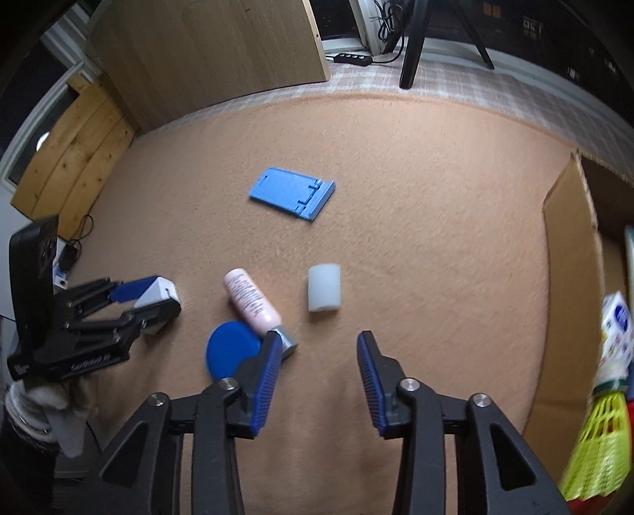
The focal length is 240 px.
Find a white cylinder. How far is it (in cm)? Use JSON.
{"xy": [323, 287], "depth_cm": 15.2}
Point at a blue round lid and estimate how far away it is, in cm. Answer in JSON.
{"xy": [231, 348], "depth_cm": 15.2}
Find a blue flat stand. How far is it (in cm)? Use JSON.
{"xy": [291, 191], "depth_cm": 19.6}
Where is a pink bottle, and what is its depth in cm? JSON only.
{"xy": [251, 301], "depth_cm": 15.9}
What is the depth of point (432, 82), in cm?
21.4
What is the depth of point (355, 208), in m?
0.178
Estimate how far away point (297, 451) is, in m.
0.129
